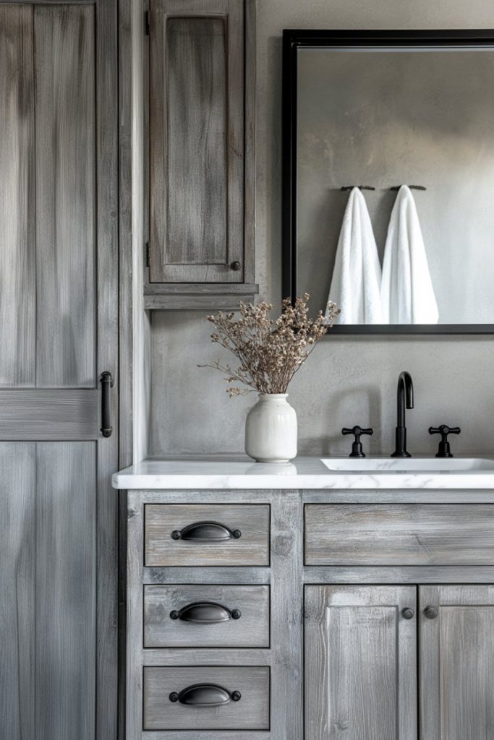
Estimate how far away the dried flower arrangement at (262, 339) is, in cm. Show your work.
Edges: (206, 316), (338, 316)
Actual size ≈ 35.1 cm
Size in pixels = 338 − 206 = 132 px
Focal length ≈ 700 px
Depth = focal length × actual size ÷ size in pixels = 700 × 35.1 ÷ 132 = 186.1 cm
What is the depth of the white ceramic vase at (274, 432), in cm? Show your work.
Edges: (270, 393), (270, 462)
Actual size ≈ 18.3 cm
Size in pixels = 462 − 393 = 69 px
Depth = focal length × actual size ÷ size in pixels = 700 × 18.3 ÷ 69 = 185.7 cm
